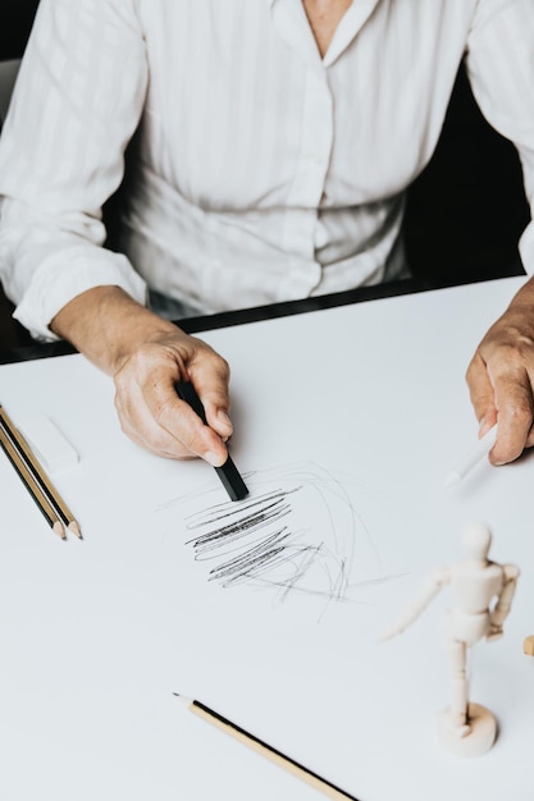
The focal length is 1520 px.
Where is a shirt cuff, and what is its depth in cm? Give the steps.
Position in the image: (73, 284)
Edges: (13, 314), (128, 261)
Size in the image = √((128 - 13)² + (314 - 261)²) = 127 px
Physical size ≈ 11.9 cm
Depth = focal length × physical size / size in the image = 1520 × 11.9 / 127 = 142.4 cm
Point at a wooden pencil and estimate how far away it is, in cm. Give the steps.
Position in the image: (268, 751)
Edges: (174, 694), (356, 800)
Size in the image = √((356 - 174)² + (800 - 694)²) = 211 px
Physical size ≈ 13.6 cm
Depth = focal length × physical size / size in the image = 1520 × 13.6 / 211 = 98.0 cm
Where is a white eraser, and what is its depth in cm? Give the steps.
Position in the image: (48, 443)
Edges: (23, 417), (68, 467)
Size in the image = √((68 - 23)² + (467 - 417)²) = 67 px
Physical size ≈ 5.5 cm
Depth = focal length × physical size / size in the image = 1520 × 5.5 / 67 = 124.8 cm
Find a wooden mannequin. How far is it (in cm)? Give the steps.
Position in the image: (464, 631)
Edges: (459, 754), (474, 523)
Size in the image = √((474 - 459)² + (754 - 523)²) = 231 px
Physical size ≈ 14.1 cm
Depth = focal length × physical size / size in the image = 1520 × 14.1 / 231 = 92.8 cm
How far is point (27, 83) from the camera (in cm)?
149.7
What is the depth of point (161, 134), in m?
1.545
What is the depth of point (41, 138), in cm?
148.4
